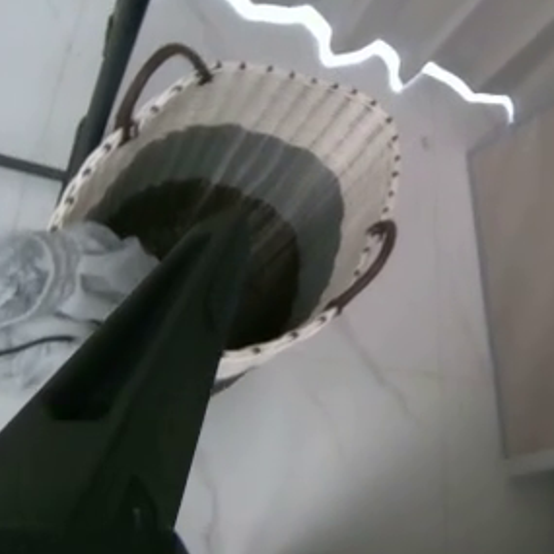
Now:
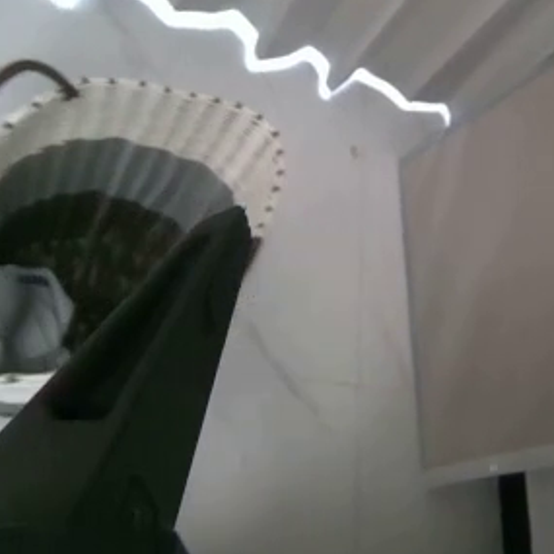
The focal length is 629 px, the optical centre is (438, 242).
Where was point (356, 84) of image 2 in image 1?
[425, 77]
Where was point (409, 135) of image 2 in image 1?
[475, 127]
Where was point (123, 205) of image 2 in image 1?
[225, 191]
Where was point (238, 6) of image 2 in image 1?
[312, 2]
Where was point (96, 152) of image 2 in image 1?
[210, 138]
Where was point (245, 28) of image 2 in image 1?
[319, 23]
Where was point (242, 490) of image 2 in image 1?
[337, 478]
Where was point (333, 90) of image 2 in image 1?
[404, 83]
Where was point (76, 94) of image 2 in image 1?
[210, 78]
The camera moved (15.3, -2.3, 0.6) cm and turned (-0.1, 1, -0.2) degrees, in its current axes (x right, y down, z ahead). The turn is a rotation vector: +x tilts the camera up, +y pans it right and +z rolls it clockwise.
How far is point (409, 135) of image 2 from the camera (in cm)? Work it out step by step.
Match in image 1: (475, 127)
Lens distortion: small
Corrected for the turn = (475, 127) rotated by (0.1, -1, 0.2) degrees = (464, 126)
Shift in x = 464 - 409 = 55 px
Pixels from centre = 464 - 438 = 26 px
Depth = (focal length * move right - pixels from centre * move ahead) / shift = (629 * 15.3 - 26 * 0.6) / 55 = (9623.7 - 15.6) / 55 = 9608.1 / 55 = 174.7 cm
